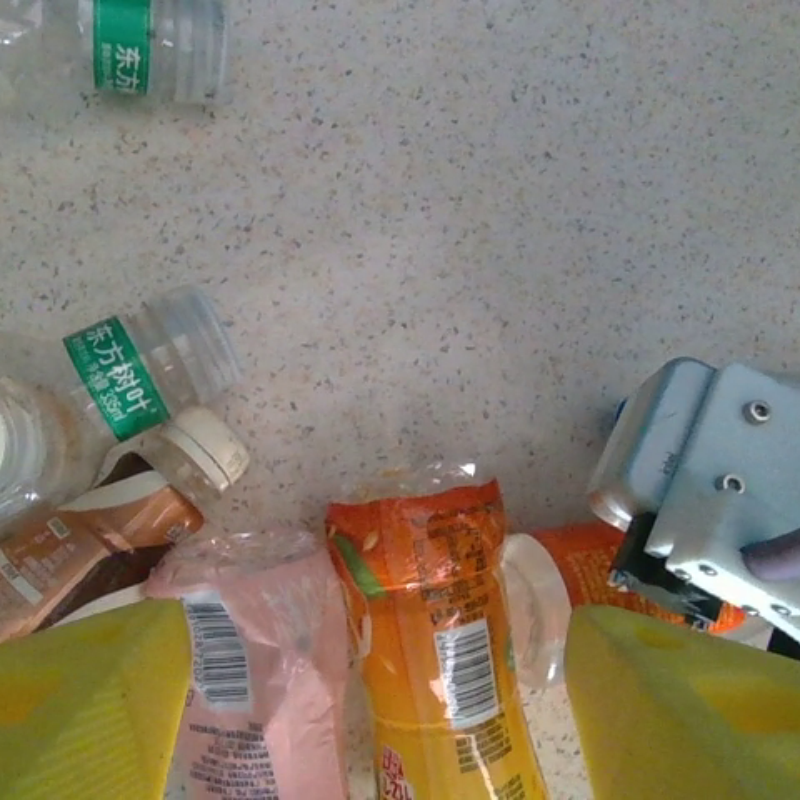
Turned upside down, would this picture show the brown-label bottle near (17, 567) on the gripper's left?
no
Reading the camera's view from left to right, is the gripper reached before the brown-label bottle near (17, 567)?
no
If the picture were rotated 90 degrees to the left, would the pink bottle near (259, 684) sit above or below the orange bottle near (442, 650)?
below
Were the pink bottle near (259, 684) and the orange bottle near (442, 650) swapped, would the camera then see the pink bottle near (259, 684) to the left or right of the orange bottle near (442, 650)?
right
